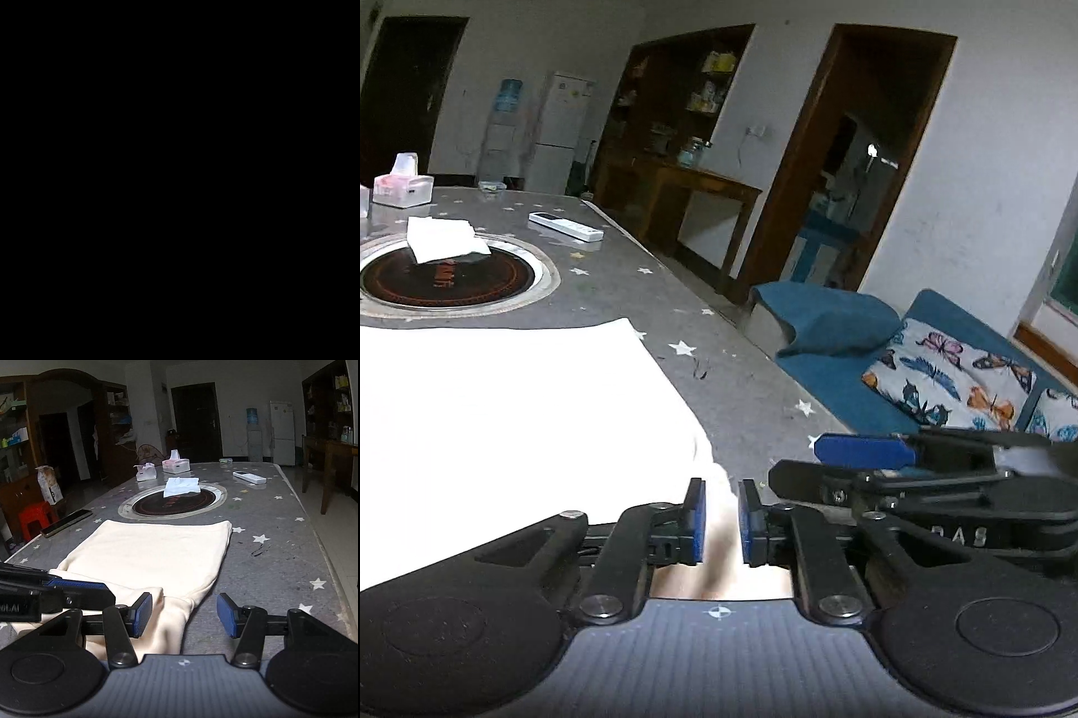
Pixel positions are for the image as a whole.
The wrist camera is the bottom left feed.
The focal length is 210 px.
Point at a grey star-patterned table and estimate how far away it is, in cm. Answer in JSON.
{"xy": [269, 532], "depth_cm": 36.2}
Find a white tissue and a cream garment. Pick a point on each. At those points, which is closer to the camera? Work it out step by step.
White tissue: at (181, 487), depth ≈ 67.0 cm
Cream garment: at (156, 549), depth ≈ 34.7 cm
Compare the depths: 34.7 < 67.0
Answer: cream garment
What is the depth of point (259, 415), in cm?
376.1
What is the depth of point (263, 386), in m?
3.360
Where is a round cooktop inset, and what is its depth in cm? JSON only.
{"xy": [174, 504], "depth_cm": 56.1}
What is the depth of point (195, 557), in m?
0.312
